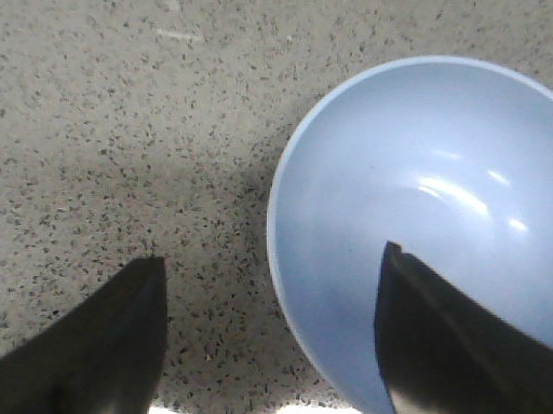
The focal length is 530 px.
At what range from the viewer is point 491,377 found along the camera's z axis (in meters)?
0.075

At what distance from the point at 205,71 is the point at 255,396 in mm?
145

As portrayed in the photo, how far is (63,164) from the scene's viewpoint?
0.764ft

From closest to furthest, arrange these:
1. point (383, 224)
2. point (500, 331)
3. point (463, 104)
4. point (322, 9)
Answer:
point (500, 331) < point (463, 104) < point (383, 224) < point (322, 9)

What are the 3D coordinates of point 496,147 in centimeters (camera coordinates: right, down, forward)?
(9.4, -2.6, 22.8)

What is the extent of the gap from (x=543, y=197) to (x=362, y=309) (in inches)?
3.52

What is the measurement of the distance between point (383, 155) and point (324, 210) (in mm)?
38

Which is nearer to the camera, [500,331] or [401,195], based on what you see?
[500,331]

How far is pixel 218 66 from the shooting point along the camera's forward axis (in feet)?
0.819

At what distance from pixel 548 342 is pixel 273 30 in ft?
0.591

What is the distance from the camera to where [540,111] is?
0.206 metres

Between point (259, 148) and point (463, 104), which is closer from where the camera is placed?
point (463, 104)

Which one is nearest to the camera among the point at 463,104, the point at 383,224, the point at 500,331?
the point at 500,331

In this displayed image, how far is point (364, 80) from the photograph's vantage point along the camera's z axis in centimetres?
19.5

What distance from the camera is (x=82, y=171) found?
233 millimetres

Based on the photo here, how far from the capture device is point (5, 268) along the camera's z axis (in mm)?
222

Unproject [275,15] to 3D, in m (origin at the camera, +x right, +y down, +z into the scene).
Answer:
(0.000, -0.096, 0.258)

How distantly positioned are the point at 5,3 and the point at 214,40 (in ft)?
0.328

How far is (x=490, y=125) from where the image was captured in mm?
222

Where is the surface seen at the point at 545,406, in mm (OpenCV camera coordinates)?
(32, 24, 66)

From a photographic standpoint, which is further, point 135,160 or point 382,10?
point 382,10

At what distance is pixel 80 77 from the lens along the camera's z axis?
0.795ft

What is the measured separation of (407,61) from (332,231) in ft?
0.252
